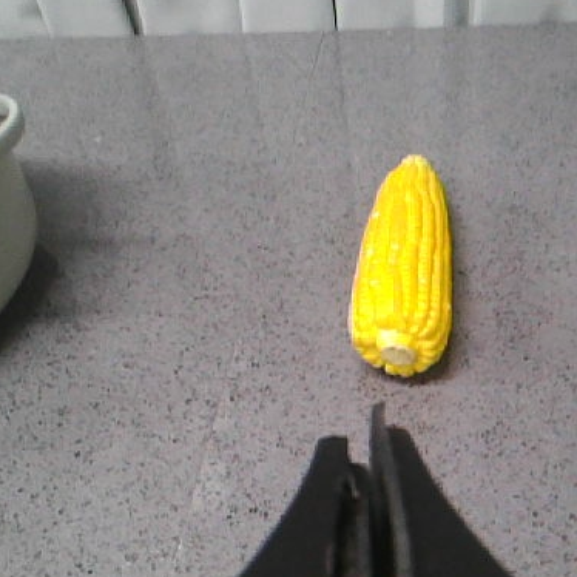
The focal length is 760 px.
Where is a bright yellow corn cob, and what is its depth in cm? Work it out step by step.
Pixel: (403, 280)
Edge pixels: (357, 266), (451, 266)
Size in pixels = 451 - 357 = 94 px
True size ≈ 5.0 cm
Distance from the camera = focal length × true size / size in pixels = 760 × 5.0 / 94 = 40.4 cm
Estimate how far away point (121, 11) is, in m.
0.737
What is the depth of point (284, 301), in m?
0.439
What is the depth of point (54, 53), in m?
0.730
